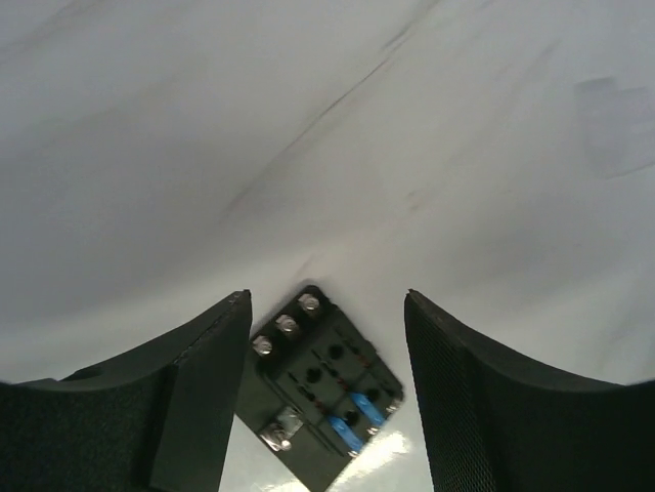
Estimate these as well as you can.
From where this photo was taken, how far away is point (10, 149) (inches)?
6.2
Out of point (466, 431) and point (392, 112), which one is the farther away?
point (392, 112)
Estimate depth: point (176, 352). Give it in inches.
3.5
